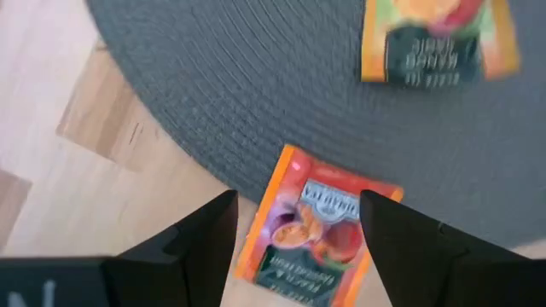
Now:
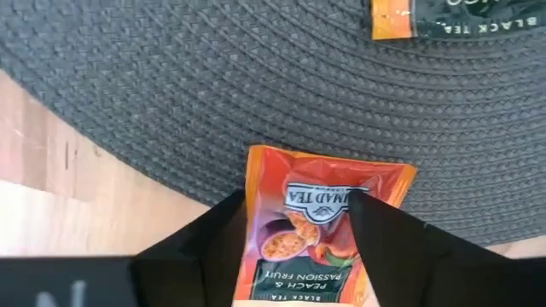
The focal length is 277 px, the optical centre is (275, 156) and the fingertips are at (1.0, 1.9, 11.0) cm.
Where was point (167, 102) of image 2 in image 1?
[219, 103]
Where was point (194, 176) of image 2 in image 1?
[225, 161]
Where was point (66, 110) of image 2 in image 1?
[147, 98]
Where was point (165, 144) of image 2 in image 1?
[209, 133]
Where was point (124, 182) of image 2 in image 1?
[170, 158]
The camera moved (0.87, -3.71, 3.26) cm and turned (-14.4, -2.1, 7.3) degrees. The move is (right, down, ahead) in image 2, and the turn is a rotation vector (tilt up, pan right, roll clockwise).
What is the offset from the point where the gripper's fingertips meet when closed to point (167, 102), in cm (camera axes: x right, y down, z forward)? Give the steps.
In image 1: (219, 103)
Lens distortion: small
Without the rotation = (219, 103) rotated by (14.4, 2.1, -7.3) degrees = (214, 34)
Shift in y = 34 - 102 = -68 px
Pixels from centre = 34 - 156 = -122 px
Depth = (focal length * move down - pixels from centre * move ahead) / shift = (277 * (-3.71) - (-122) * 3.26) / (-68) = (-1027.67 - (-397.72)) / (-68) = -629.95 / (-68) = 9.3 cm
Right of the camera = (x - centre x) * depth / focal length = (167 - 275) * 9.3 / 277 = -3.6 cm
Down from the camera = (y - centre y) * depth / focal length = (102 - 156) * 9.3 / 277 = -1.8 cm
From the fingertips = (right, down, depth) - fingertips = (-3.6, -1.8, 9.3) - (1.0, 1.9, 11.0) = (-4.6, -3.7, -1.7) cm
Would the fingertips close on that exact spot? no
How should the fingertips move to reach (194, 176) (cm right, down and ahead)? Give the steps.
In image 1: (225, 161)
Lens distortion: small
Without the rotation = (225, 161) rotated by (14.4, 2.1, -7.3) degrees = (231, 96)
Shift in y = 96 - 176 = -80 px
Pixels from centre = 96 - 156 = -60 px
Depth = (focal length * move down - pixels from centre * move ahead) / shift = (277 * (-3.71) - (-60) * 3.26) / (-80) = (-1027.67 - (-195.6)) / (-80) = -832.07 / (-80) = 10.4 cm
Right of the camera = (x - centre x) * depth / focal length = (194 - 275) * 10.4 / 277 = -3.0 cm
Down from the camera = (y - centre y) * depth / focal length = (176 - 156) * 10.4 / 277 = 0.8 cm
From the fingertips = (right, down, depth) - fingertips = (-3.0, 0.8, 10.4) - (1.0, 1.9, 11.0) = (-4.0, -1.1, -0.6) cm
Would the fingertips close on that exact spot? maybe
